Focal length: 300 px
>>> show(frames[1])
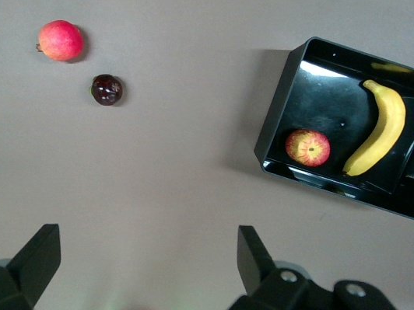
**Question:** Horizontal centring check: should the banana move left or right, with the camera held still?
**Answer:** Left.

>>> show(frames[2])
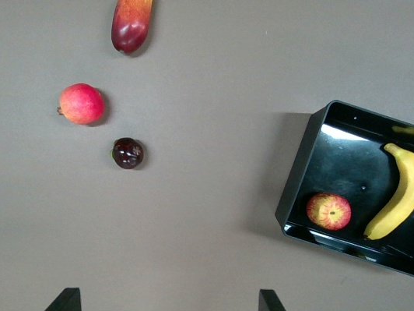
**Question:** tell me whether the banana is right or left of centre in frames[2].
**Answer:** Right.

